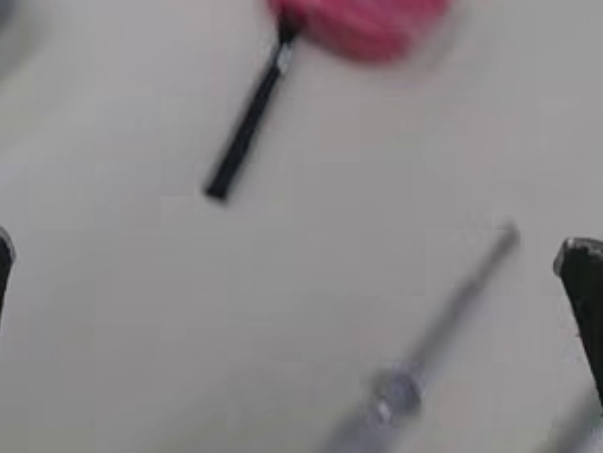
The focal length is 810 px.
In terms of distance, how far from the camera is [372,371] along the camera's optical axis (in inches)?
8.84

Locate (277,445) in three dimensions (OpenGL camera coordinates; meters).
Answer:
(-0.007, -0.056, -0.210)

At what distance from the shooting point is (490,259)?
247mm

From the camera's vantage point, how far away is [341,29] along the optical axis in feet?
0.857

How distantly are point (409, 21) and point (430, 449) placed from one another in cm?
13.2

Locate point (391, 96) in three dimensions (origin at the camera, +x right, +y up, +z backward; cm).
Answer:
(2.8, 4.2, -26.3)

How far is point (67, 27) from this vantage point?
9.67 inches

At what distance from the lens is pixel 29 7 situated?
24.6cm

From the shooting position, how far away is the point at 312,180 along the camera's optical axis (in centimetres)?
24.6

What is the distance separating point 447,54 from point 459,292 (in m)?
0.083

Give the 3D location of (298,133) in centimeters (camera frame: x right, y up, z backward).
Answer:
(-0.2, 2.9, -25.2)

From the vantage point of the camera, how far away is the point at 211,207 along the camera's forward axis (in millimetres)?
235

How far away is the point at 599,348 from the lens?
0.323 feet

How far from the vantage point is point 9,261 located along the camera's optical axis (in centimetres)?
10.0
